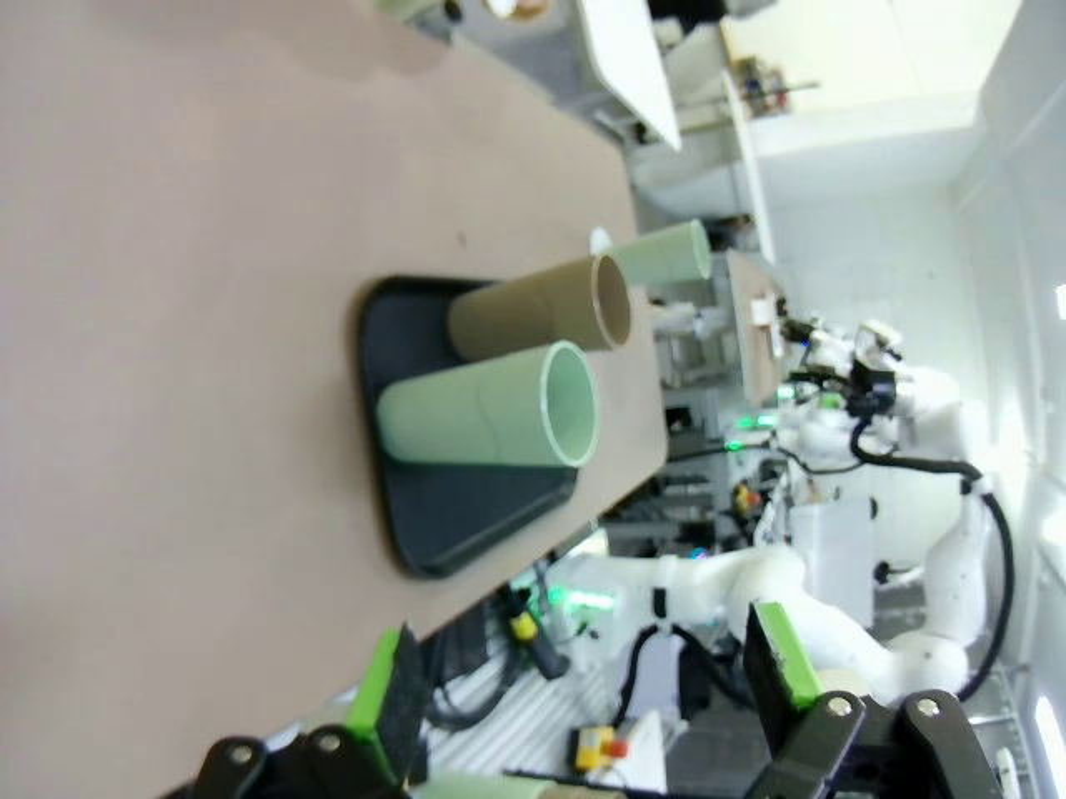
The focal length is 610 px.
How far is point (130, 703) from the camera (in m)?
0.264
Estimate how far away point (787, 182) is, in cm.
363.1
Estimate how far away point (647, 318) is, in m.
1.090
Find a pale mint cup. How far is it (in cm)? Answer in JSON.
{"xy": [672, 253], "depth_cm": 82.9}
